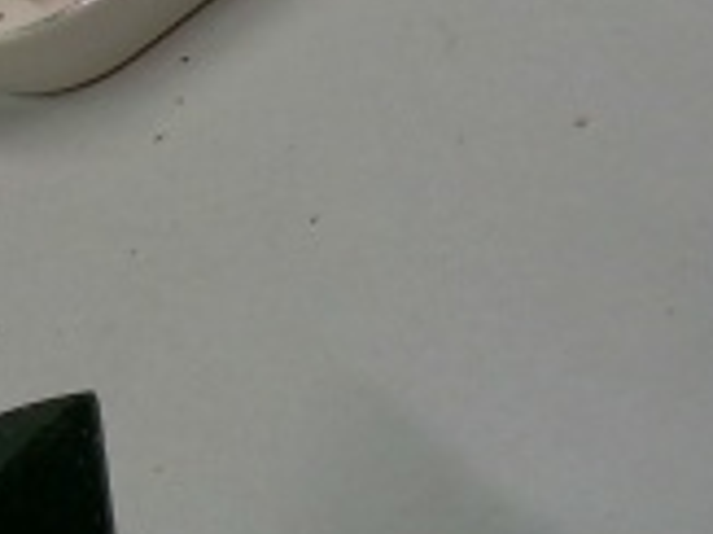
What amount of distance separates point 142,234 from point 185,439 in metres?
0.044

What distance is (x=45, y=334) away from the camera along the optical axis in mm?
160

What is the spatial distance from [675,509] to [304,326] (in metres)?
0.062

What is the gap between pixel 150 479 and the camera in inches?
5.38

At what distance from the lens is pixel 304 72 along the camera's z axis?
0.599 ft

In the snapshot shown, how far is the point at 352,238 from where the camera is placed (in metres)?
0.153

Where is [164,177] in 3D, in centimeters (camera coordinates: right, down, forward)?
(-3.3, -1.5, 17.6)

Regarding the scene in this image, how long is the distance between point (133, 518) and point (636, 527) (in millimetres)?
68

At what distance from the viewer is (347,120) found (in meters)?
0.171

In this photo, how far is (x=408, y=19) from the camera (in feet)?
0.602

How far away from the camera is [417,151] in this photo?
161mm

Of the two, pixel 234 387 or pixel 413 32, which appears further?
pixel 413 32

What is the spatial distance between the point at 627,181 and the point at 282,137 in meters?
0.062

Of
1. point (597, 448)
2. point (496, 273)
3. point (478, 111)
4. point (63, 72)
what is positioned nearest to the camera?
point (597, 448)

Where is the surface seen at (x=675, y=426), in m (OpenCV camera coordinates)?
(0.041, 0.020, 0.116)

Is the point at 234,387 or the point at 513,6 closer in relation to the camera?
the point at 234,387

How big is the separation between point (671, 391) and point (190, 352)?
7.2cm

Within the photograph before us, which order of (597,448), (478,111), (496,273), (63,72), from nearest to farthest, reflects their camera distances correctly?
(597,448) < (496,273) < (478,111) < (63,72)

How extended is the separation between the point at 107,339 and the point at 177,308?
0.012m

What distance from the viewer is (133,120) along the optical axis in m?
0.189

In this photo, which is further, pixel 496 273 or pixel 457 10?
pixel 457 10

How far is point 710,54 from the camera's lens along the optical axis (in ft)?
0.507

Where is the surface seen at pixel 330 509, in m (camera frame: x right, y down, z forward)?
(-0.003, 0.032, 0.125)
